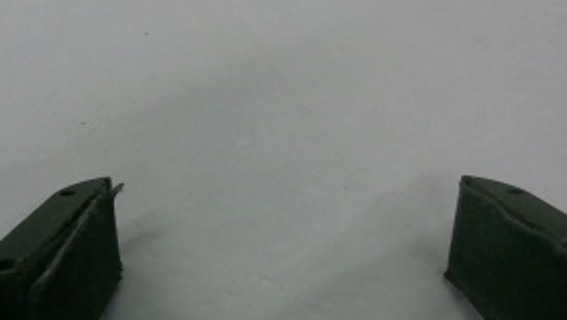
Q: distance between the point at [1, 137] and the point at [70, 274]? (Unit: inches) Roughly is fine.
3 in
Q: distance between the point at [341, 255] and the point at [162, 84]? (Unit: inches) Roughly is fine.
3 in
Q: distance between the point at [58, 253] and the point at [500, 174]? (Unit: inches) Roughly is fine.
4 in
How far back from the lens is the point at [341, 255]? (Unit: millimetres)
The point at [341, 255] sits about 107 mm away.
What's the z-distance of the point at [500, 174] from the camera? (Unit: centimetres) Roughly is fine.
The camera is 12 cm from the point at [500, 174].
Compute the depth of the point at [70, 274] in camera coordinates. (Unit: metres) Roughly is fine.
It's roughly 0.07 m from the lens.
